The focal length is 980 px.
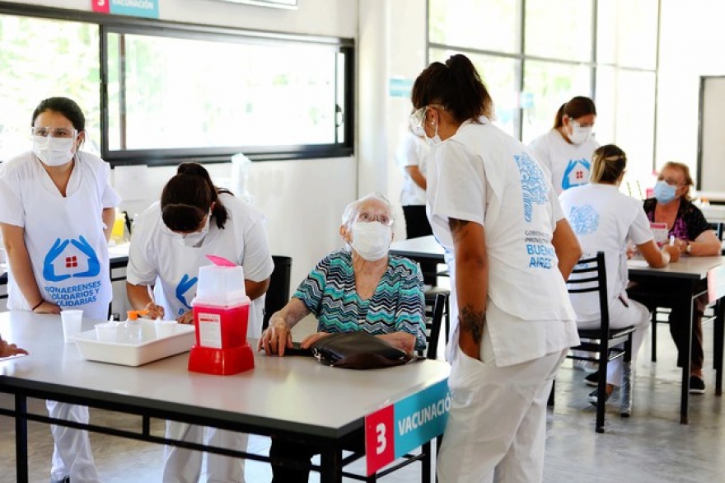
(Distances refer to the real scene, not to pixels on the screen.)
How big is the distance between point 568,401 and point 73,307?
2.56 m

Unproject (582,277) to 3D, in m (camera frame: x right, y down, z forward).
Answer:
(1.02, 0.17, 4.52)

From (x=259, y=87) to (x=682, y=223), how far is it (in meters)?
3.17

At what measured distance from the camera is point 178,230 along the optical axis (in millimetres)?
3031

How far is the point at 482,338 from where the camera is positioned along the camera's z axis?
239cm

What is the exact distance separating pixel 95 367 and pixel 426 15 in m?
6.24

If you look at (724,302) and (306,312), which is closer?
(306,312)

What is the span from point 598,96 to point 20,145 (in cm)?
843

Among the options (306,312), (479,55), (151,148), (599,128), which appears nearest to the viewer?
(306,312)

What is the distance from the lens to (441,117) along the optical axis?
8.12 feet

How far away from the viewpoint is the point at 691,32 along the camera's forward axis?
1286cm

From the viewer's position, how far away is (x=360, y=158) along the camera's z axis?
26.0 ft

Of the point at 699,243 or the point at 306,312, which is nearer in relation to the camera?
the point at 306,312

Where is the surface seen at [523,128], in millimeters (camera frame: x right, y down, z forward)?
(1656, -1165, 10094)

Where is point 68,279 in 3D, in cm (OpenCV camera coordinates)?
(-109, 14, 364)

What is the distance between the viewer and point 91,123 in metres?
5.66

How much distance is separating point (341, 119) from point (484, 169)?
18.1ft

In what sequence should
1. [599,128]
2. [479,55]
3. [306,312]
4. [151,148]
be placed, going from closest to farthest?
1. [306,312]
2. [151,148]
3. [479,55]
4. [599,128]

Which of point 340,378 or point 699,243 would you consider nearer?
point 340,378

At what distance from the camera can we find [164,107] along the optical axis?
6.27 metres

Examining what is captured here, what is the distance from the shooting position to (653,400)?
16.5ft

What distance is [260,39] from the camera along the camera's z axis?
272 inches

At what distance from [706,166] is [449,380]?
11.2 meters
